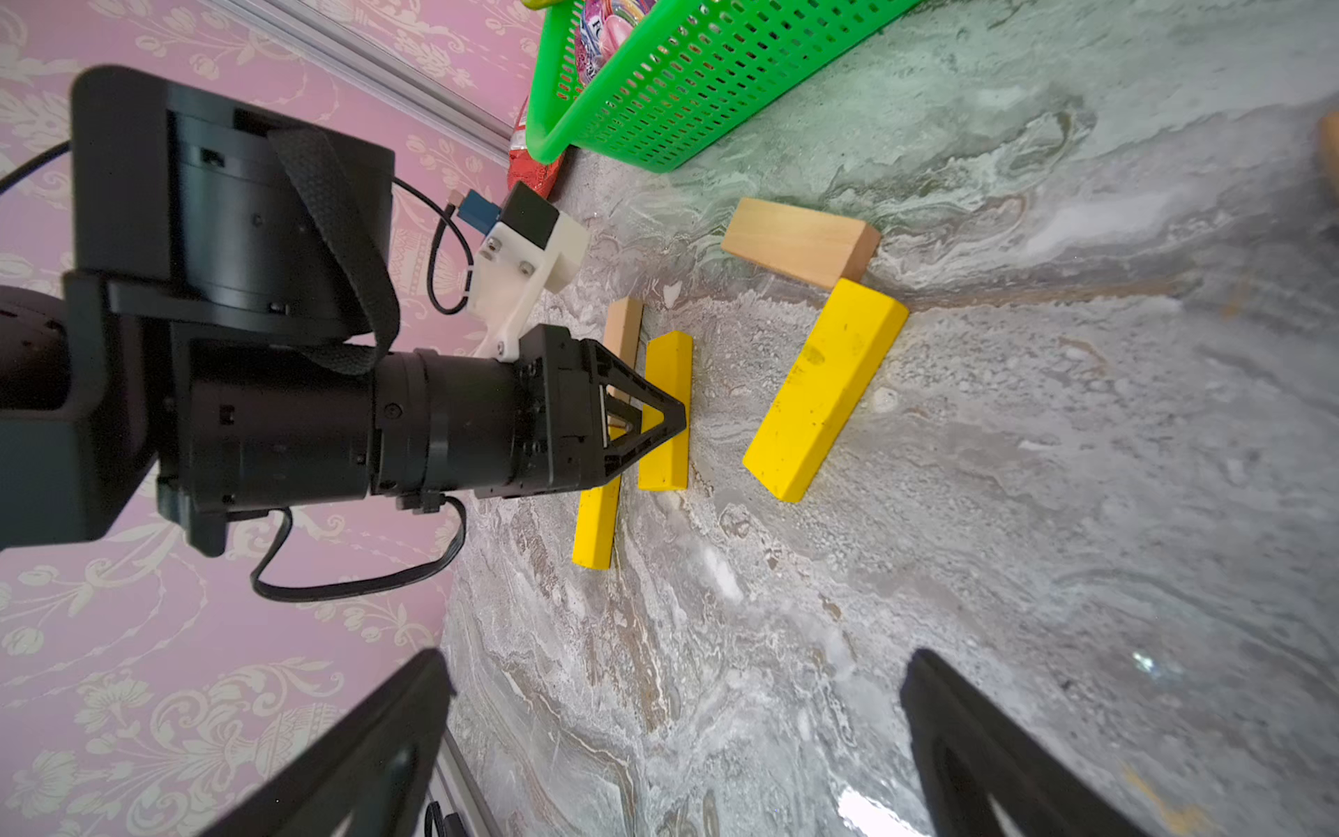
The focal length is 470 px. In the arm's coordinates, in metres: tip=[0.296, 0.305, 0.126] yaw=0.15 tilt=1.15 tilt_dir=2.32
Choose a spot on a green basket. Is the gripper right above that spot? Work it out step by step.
Green basket: at (708, 59)
Where the gripper would land: (931, 656)
Gap right in the image ≈ -0.030 m
Gap up in the image ≈ 0.257 m
Image right, in the arm's axes = (cos(yaw), sin(yaw)) = (cos(0.15), sin(0.15)) = (0.989, 0.149)
Image up, in the arm's axes = (-sin(yaw), cos(yaw)) = (-0.149, 0.989)
Move = gap right · image right + gap up · image up = -0.030 · (0.989, 0.149) + 0.257 · (-0.149, 0.989) = (-0.068, 0.250) m
New position = tip + move = (0.296, 0.305) + (-0.068, 0.250) = (0.228, 0.555) m
Distance to move = √((-0.068)² + 0.250²) = 0.259 m
Lined up (within 0.02 m)? 0.259 ≥ 0.02, so no
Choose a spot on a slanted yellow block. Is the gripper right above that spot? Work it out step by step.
Slanted yellow block: at (862, 318)
Where the gripper would land: (931, 656)
Gap right in the image ≈ 0.003 m
Gap up in the image ≈ 0.117 m
Image right, in the arm's axes = (cos(yaw), sin(yaw)) = (cos(0.15), sin(0.15)) = (0.989, 0.149)
Image up, in the arm's axes = (-sin(yaw), cos(yaw)) = (-0.149, 0.989)
Move = gap right · image right + gap up · image up = 0.003 · (0.989, 0.149) + 0.117 · (-0.149, 0.989) = (-0.014, 0.116) m
New position = tip + move = (0.296, 0.305) + (-0.014, 0.116) = (0.282, 0.421) m
Distance to move = √((-0.014)² + 0.116²) = 0.117 m
Lined up (within 0.02 m)? 0.117 ≥ 0.02, so no
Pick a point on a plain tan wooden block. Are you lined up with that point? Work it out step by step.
Plain tan wooden block: at (811, 245)
Where the gripper would land: (931, 656)
Gap right in the image ≈ -0.014 m
Gap up in the image ≈ 0.161 m
Image right, in the arm's axes = (cos(yaw), sin(yaw)) = (cos(0.15), sin(0.15)) = (0.989, 0.149)
Image up, in the arm's axes = (-sin(yaw), cos(yaw)) = (-0.149, 0.989)
Move = gap right · image right + gap up · image up = -0.014 · (0.989, 0.149) + 0.161 · (-0.149, 0.989) = (-0.038, 0.157) m
New position = tip + move = (0.296, 0.305) + (-0.038, 0.157) = (0.258, 0.462) m
Distance to move = √((-0.038)² + 0.157²) = 0.162 m
Lined up (within 0.02 m)? 0.162 ≥ 0.02, so no
